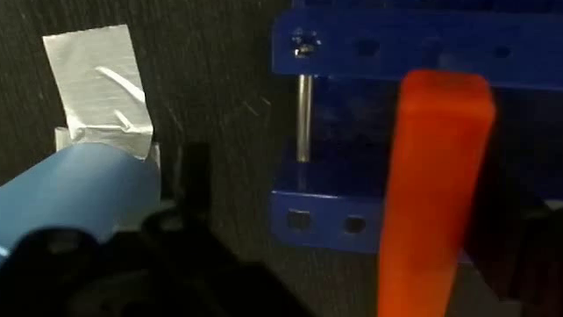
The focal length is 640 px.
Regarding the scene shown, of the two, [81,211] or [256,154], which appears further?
[256,154]

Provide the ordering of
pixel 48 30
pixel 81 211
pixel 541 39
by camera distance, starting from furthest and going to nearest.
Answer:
pixel 48 30
pixel 81 211
pixel 541 39

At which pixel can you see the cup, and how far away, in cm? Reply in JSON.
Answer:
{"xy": [85, 191], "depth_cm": 27.5}

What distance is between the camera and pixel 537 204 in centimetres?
13.6

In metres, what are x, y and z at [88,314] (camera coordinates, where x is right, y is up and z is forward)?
(-0.033, -0.027, 0.109)

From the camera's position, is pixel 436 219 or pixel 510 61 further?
pixel 510 61

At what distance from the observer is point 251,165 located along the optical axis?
0.34 metres

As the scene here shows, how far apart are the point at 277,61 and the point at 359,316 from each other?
0.646 feet

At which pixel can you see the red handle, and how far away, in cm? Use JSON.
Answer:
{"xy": [435, 191], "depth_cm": 15.8}

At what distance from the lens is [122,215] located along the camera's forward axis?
28.9cm

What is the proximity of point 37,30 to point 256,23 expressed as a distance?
0.12m

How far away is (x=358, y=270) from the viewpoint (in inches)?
14.20

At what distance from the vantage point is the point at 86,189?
279mm

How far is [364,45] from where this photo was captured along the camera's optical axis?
0.23 meters

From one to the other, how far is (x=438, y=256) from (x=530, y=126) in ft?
0.51

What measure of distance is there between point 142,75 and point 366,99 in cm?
12.2

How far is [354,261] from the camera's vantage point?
0.36m

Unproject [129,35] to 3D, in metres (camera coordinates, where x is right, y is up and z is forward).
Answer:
(-0.076, 0.062, 0.317)

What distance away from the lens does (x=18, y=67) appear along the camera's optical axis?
1.100ft
